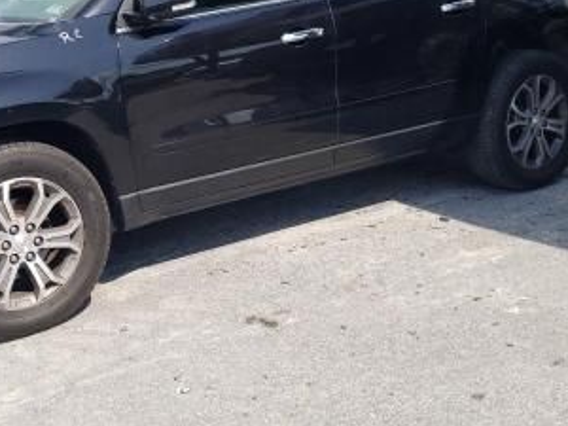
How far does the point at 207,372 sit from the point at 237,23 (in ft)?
5.61

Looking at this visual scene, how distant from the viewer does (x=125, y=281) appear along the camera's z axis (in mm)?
4990

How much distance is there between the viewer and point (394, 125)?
18.0 feet

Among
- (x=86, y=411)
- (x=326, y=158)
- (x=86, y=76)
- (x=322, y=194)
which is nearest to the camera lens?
(x=86, y=411)

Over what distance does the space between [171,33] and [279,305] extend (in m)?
1.32

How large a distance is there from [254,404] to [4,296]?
4.13 ft

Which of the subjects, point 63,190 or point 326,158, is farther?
point 326,158

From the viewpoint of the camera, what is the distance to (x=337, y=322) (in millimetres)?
4376

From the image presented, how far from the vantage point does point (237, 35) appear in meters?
4.78

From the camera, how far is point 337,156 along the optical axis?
17.4 ft

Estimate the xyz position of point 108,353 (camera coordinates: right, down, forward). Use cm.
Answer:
(-72, 57, 419)

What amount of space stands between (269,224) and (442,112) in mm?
1133

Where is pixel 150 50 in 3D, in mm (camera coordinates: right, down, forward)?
(-601, -734, 4544)

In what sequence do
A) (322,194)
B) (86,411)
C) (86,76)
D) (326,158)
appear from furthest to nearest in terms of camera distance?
1. (322,194)
2. (326,158)
3. (86,76)
4. (86,411)

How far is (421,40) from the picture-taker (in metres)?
5.47

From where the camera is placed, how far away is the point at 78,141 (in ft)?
14.7

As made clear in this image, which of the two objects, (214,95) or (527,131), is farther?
(527,131)

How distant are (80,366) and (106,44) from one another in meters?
1.41

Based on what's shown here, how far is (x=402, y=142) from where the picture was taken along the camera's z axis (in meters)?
5.56

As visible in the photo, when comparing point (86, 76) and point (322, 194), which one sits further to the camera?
point (322, 194)

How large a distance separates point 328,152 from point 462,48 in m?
1.05

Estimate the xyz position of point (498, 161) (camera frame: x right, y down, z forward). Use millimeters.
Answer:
(1222, -296, 5907)

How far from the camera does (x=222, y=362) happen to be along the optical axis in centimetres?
406
